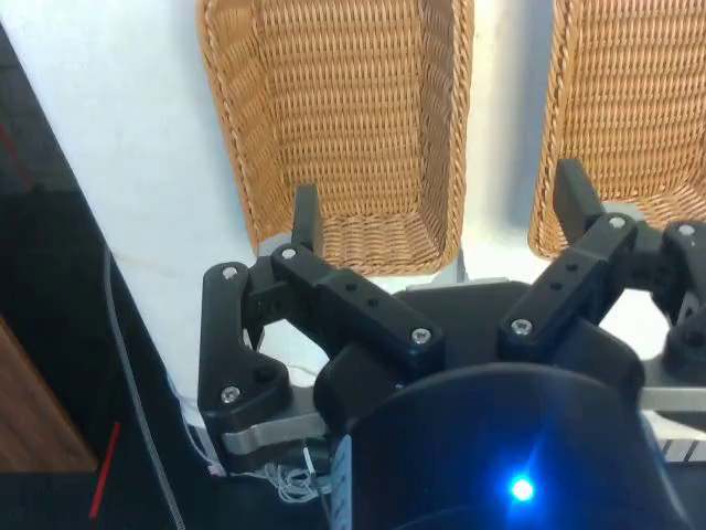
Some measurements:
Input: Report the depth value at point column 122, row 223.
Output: 70.8 centimeters
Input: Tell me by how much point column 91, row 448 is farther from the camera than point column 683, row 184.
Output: 50.7 centimeters
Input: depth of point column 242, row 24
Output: 51.8 centimeters
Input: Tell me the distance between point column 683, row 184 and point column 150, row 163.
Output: 50.9 centimeters
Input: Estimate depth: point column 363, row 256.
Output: 65.3 centimeters
